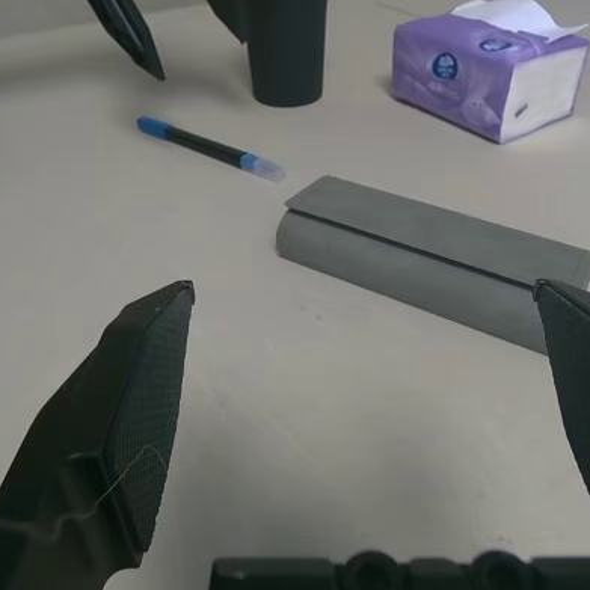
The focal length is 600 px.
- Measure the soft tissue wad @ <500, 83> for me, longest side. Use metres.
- 0.150m.
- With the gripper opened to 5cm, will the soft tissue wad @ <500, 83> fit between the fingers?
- No.
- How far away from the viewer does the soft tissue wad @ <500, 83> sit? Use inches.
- 16.8in.
